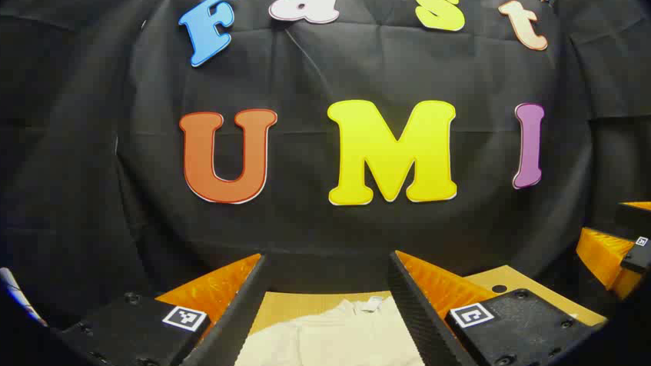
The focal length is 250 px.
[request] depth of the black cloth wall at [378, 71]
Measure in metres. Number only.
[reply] 0.576
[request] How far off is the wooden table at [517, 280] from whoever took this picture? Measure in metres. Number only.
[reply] 0.566
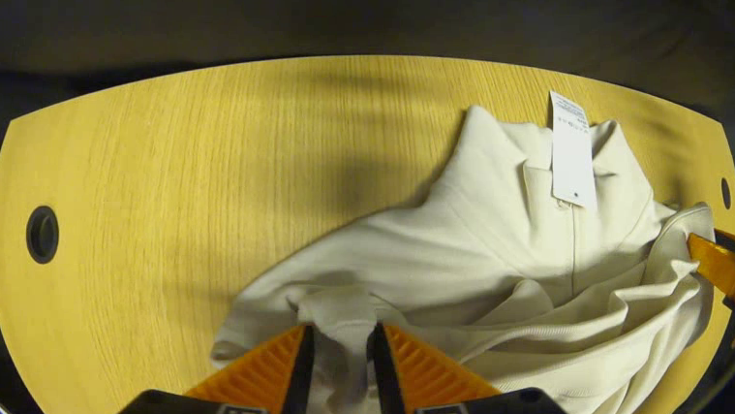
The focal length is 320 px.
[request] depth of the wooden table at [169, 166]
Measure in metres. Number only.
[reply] 0.173
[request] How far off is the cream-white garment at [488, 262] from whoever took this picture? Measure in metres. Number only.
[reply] 0.170
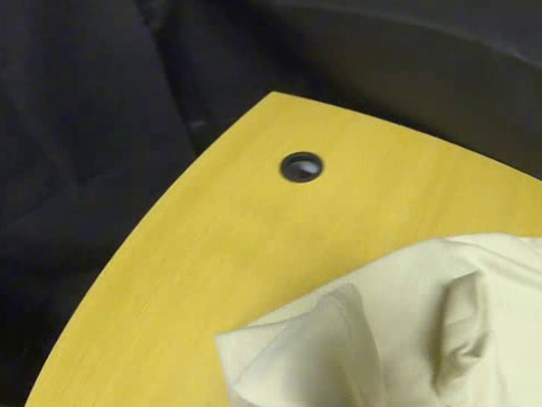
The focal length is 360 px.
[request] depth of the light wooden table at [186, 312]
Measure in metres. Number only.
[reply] 0.342
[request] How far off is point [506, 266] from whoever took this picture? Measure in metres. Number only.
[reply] 0.299
